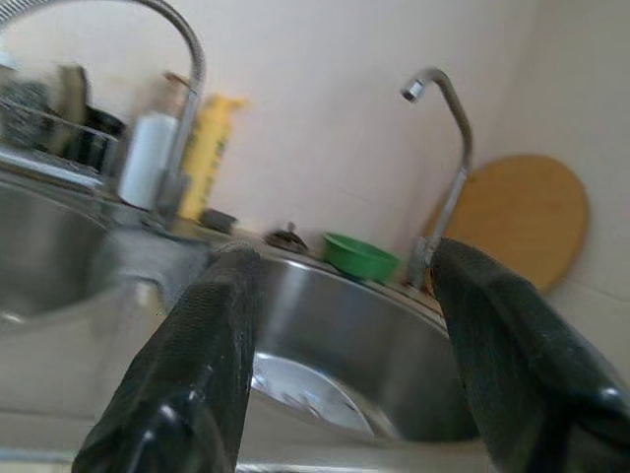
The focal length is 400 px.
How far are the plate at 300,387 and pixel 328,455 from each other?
0.321 metres
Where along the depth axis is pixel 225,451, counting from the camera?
0.065 metres
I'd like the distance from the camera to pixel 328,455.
0.196 metres
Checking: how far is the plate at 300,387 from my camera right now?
0.504 metres
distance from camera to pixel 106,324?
0.254 metres
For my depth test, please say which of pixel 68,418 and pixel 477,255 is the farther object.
pixel 68,418
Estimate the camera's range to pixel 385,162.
0.754 metres
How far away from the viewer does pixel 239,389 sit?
0.072 metres
